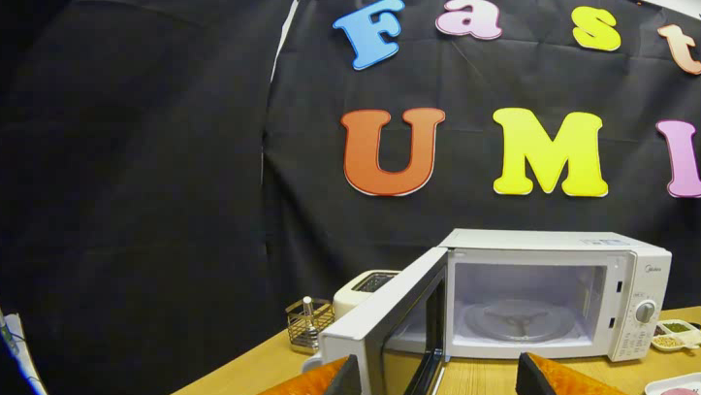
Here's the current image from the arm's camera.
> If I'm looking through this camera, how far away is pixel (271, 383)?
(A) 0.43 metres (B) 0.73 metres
(A) 0.43 metres
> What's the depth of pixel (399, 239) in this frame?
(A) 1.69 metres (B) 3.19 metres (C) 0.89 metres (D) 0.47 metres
(C) 0.89 metres
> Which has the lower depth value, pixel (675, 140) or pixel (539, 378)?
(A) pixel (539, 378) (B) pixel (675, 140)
(A) pixel (539, 378)
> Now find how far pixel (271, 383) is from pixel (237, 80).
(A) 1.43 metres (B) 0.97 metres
(B) 0.97 metres
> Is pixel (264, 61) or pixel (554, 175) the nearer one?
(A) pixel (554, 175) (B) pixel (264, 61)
(A) pixel (554, 175)
